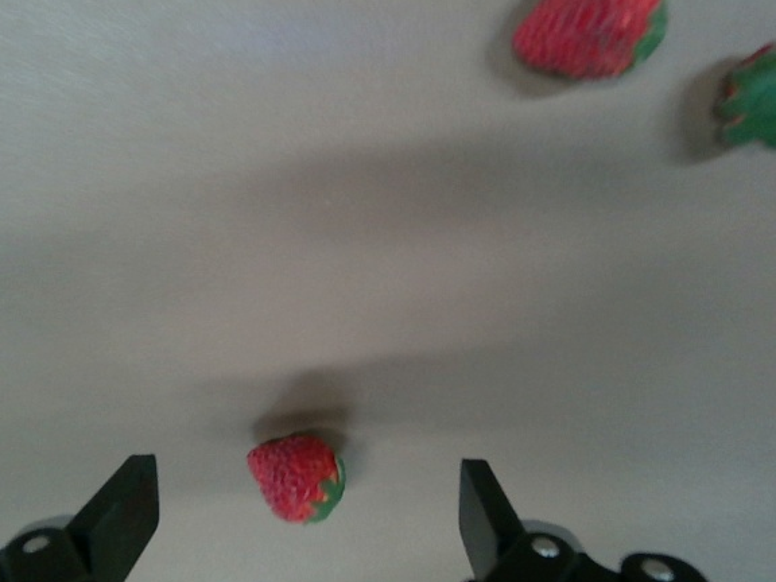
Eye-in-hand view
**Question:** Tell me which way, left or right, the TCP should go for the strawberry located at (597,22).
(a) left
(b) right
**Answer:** (b) right

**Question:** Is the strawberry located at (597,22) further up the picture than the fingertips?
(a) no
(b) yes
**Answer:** (b) yes

